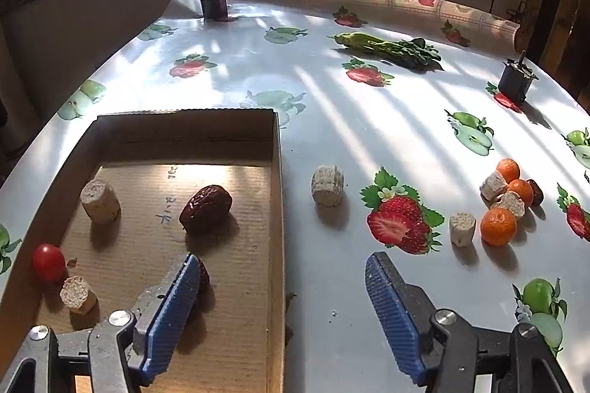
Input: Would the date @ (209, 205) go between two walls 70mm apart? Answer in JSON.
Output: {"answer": true}
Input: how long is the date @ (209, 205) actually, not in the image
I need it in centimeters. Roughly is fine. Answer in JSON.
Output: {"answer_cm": 4}
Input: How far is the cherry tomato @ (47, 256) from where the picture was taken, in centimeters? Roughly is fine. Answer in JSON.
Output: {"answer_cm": 18}
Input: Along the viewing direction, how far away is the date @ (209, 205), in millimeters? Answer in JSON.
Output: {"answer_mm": 224}
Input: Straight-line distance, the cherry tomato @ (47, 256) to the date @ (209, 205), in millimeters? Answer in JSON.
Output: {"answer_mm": 143}
